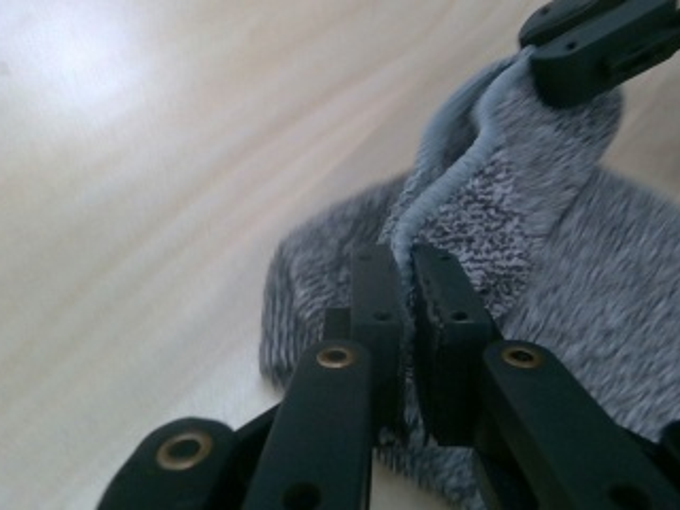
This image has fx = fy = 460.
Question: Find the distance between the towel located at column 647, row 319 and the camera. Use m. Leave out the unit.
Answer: 0.155

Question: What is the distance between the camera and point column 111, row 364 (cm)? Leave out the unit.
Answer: 13.4

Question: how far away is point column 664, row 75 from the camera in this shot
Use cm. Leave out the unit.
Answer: 24.2

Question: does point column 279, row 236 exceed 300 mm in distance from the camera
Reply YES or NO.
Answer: NO

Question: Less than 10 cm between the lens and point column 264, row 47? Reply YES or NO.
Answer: NO

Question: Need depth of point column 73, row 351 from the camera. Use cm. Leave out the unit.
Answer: 13.4

